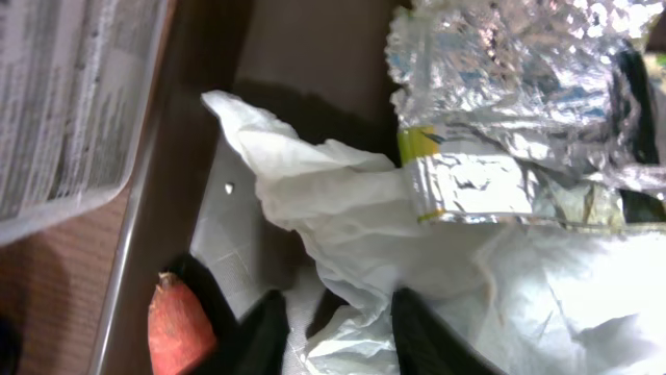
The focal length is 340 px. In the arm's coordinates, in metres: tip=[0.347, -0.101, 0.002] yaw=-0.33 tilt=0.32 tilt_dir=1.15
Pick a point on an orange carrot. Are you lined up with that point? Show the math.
Orange carrot: pixel (181, 336)
Going straight down, the gripper lands at: (332, 296)
Gap right in the picture ≈ -0.041 m
Gap up in the picture ≈ -0.007 m
Picture right, in the arm's axes = (cos(yaw), sin(yaw)) = (cos(-0.33), sin(-0.33)) = (0.946, -0.324)
Picture up, in the arm's axes = (-sin(yaw), cos(yaw)) = (0.324, 0.946)
Move = gap right × picture right + gap up × picture up = -0.041 × (0.946, -0.324) + (-0.007) × (0.324, 0.946) = (-0.041, 0.007) m
New position = tip + move = (0.347, -0.101) + (-0.041, 0.007) = (0.306, -0.094) m
Distance to move = √((-0.041)² + 0.007²) = 0.042 m
Lined up (within 0.02 m)? 0.042 ≥ 0.02, so no
